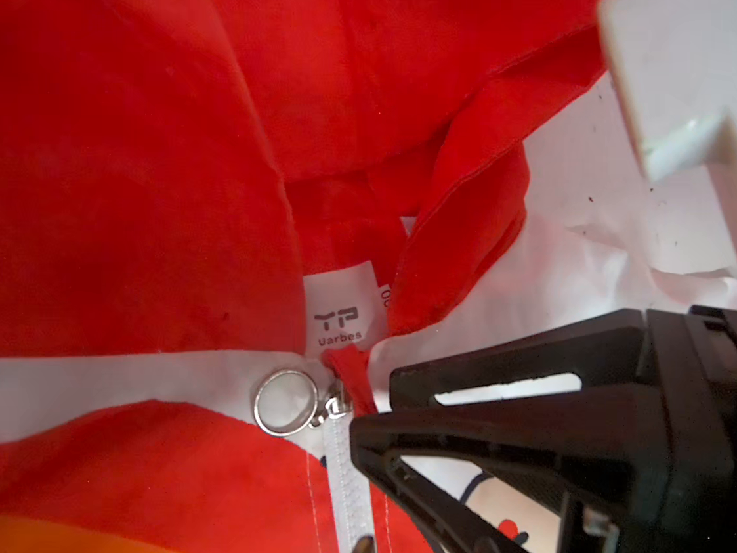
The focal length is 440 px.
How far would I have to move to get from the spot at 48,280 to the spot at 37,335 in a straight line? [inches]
0.5 in
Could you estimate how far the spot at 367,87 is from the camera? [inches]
6.7 in
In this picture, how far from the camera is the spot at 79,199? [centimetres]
12.7 cm
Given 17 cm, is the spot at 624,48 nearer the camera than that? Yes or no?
yes
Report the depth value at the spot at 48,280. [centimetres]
12.3 cm
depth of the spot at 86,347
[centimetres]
12.6 cm
